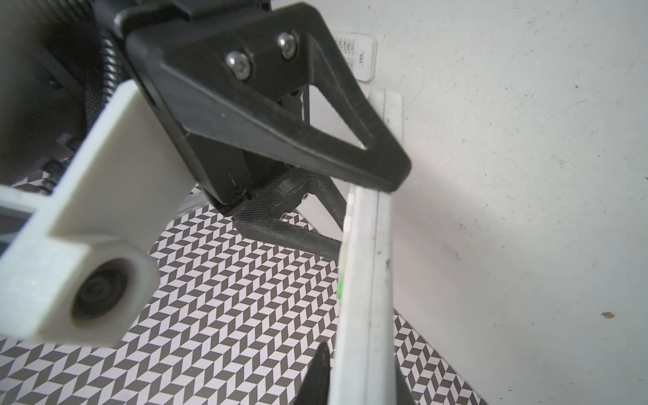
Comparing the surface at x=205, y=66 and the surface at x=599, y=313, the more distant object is the surface at x=599, y=313.
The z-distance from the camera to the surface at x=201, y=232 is 25.8 inches.
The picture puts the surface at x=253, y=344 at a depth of 20.8 inches.
